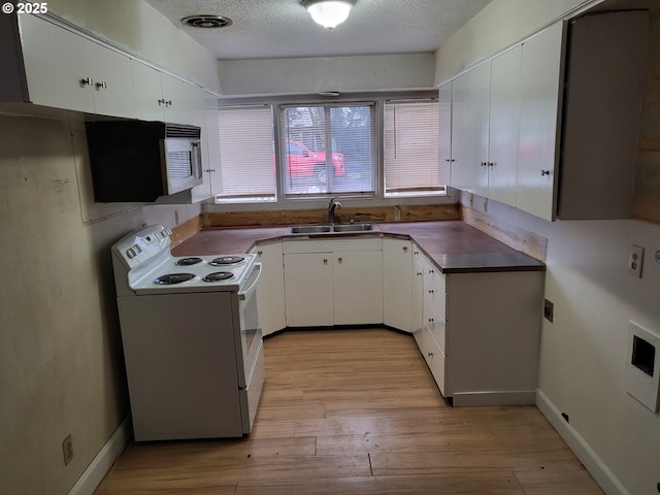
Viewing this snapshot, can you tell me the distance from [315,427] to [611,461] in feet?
4.88

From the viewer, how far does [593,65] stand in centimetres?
197

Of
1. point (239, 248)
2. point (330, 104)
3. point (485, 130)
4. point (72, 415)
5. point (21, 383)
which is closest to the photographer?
point (21, 383)

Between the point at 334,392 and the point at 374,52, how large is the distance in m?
2.83

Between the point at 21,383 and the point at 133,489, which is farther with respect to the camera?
the point at 133,489

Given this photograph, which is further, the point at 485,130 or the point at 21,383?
the point at 485,130

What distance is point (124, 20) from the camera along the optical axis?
2289 mm

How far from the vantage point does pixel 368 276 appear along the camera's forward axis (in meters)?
4.09

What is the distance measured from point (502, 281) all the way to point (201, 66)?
8.82ft

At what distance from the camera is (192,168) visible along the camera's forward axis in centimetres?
279

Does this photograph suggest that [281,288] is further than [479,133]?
Yes

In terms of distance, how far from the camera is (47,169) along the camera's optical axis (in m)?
2.00

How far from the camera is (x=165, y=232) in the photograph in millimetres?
3023

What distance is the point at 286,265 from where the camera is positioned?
405cm

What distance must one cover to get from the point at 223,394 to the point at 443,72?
3.03m

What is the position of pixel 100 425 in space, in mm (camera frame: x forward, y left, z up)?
(2396, 1163, -902)

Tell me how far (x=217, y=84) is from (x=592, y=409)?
143 inches

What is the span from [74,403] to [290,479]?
1.07m

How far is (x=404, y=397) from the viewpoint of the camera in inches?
120

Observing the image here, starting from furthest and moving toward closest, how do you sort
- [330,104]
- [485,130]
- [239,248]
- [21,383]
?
[330,104]
[239,248]
[485,130]
[21,383]

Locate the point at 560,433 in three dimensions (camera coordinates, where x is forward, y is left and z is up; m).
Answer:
(2.58, -1.26, -1.01)

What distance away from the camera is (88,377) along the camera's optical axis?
2295mm

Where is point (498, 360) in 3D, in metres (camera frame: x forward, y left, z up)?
(2.85, -1.02, -0.68)
